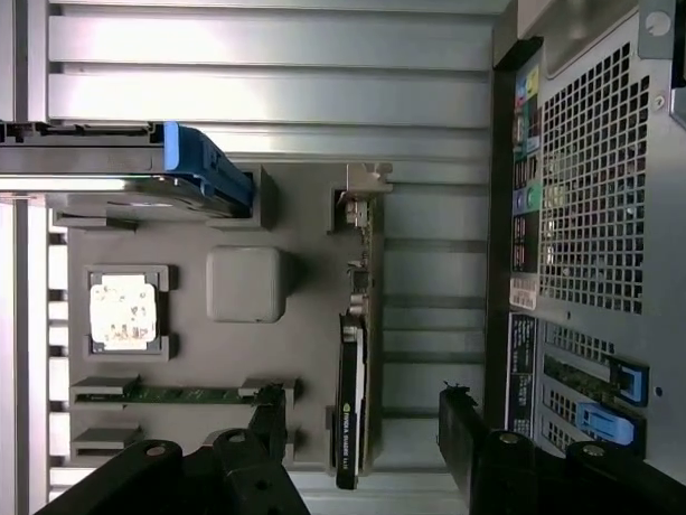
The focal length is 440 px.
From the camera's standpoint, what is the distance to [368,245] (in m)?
0.232

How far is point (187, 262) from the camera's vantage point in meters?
0.303

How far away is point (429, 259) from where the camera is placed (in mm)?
311

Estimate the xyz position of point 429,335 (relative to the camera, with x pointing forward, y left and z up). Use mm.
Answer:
(311, -61, -55)

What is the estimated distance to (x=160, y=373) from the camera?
0.988 ft

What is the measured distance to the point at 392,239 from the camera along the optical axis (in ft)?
1.019

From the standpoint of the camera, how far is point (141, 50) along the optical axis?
1.007 ft

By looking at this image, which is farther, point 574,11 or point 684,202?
point 574,11

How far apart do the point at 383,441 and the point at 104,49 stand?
340 mm

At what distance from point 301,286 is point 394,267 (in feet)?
0.218

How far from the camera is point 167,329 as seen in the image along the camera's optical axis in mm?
300

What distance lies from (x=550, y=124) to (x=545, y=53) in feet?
0.145

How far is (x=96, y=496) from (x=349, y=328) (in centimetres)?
16.5

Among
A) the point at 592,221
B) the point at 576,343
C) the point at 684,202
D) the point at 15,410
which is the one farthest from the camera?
the point at 15,410

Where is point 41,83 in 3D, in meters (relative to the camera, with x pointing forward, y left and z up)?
(0.306, 0.211, 0.122)

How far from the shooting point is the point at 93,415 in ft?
0.981

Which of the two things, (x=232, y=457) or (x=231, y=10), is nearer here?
(x=232, y=457)

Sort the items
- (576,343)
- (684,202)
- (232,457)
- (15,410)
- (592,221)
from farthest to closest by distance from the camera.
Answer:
(15,410)
(576,343)
(592,221)
(684,202)
(232,457)

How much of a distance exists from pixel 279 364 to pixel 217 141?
0.529 feet

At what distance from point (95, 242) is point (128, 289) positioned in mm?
45

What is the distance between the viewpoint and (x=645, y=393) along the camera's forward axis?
0.540 ft

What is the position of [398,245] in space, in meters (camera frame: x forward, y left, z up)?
(0.311, -0.039, 0.008)
